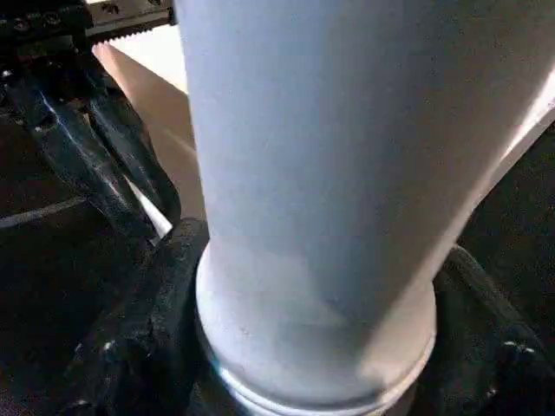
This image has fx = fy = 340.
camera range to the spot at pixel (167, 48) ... 11in
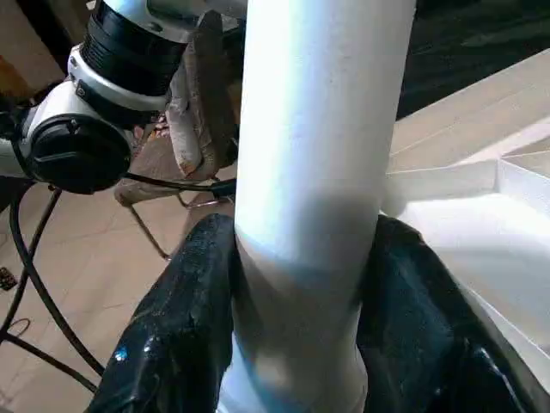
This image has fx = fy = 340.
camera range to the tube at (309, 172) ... 3in
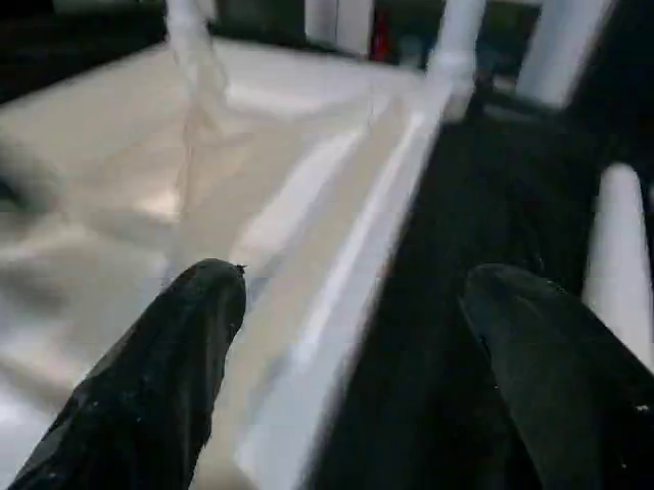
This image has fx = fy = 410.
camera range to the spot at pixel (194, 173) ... 14in
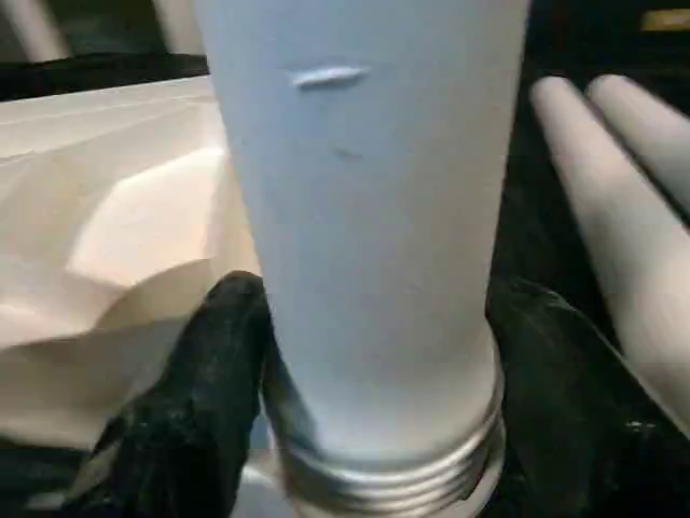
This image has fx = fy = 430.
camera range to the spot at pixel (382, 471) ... 3in
